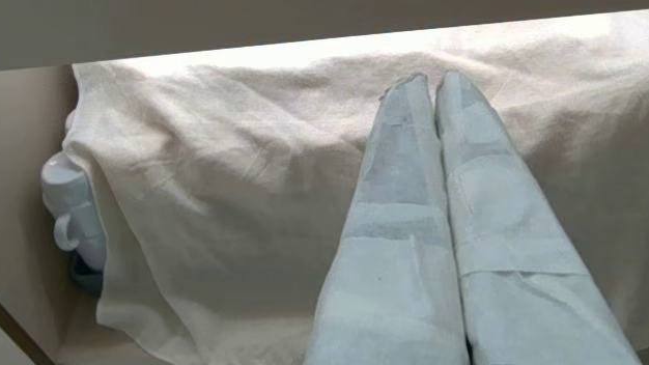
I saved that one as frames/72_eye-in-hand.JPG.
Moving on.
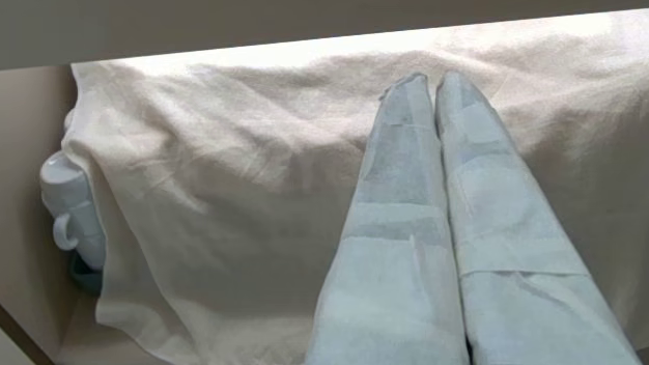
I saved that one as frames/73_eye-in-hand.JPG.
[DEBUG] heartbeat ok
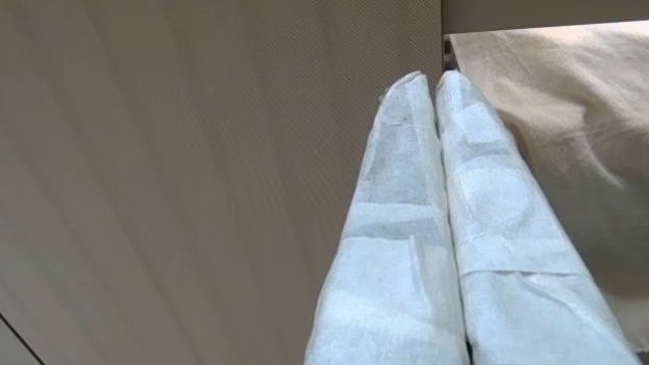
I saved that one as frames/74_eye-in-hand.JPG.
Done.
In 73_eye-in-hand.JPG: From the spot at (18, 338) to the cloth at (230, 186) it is 259 mm.
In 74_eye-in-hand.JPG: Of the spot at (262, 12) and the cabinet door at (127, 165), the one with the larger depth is the cabinet door at (127, 165).
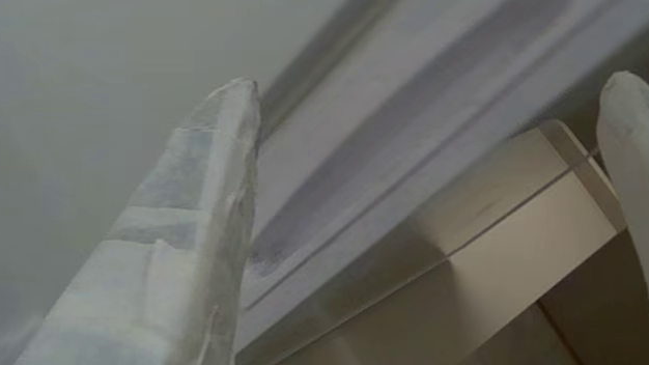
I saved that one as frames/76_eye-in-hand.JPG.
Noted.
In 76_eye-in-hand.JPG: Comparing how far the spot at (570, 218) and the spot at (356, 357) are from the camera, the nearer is the spot at (356, 357).
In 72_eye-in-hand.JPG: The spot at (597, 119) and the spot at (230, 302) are 423 mm apart.
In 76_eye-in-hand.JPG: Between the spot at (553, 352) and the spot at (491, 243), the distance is 1646 mm.
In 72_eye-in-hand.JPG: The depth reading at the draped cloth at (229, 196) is 704 mm.
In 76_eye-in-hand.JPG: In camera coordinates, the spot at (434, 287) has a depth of 571 mm.
